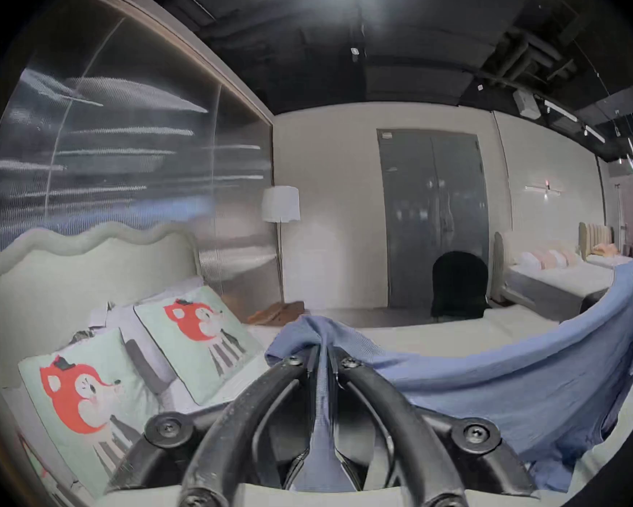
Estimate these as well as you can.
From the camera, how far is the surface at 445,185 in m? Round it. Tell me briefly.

That's 2.2 meters.

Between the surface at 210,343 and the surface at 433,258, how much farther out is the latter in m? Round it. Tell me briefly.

Estimated 1.7 meters.

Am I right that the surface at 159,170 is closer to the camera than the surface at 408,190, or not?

Yes.

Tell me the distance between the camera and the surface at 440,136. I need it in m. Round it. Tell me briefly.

About 2.1 meters.

